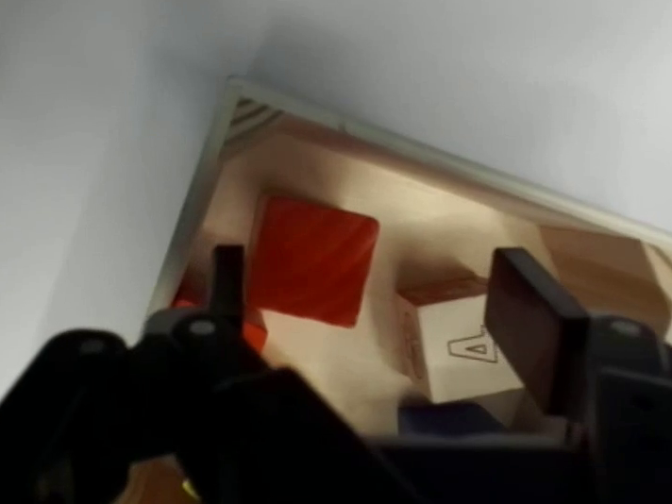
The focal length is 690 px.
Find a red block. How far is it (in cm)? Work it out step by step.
Pixel: (310, 263)
Opposite edges: (299, 316), (323, 206)
Apparent size = sqrt((323 - 299)^2 + (316 - 206)^2) = 113 px
Physical size ≈ 3.4 cm
Depth = focal length * physical size / apparent size = 690 * 3.4 / 113 = 20.8 cm
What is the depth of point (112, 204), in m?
0.238
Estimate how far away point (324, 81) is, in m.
0.238
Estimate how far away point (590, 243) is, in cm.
20.6
